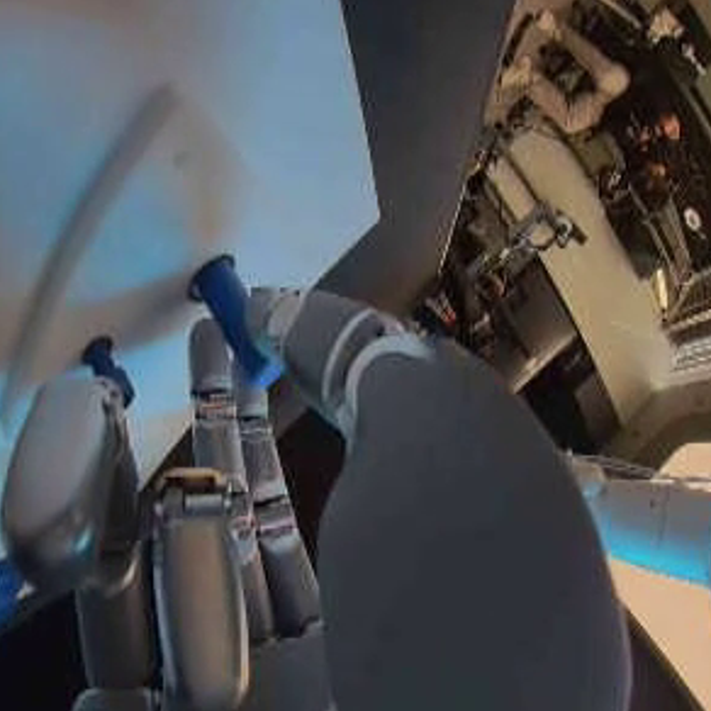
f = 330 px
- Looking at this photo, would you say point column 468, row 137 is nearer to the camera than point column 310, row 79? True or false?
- false
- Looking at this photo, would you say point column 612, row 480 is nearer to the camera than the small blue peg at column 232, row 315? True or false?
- false
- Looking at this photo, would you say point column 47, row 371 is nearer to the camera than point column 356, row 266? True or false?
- true
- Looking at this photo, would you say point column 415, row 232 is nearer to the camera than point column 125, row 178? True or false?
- false
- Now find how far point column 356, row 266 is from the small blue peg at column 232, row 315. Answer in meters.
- about 0.164m
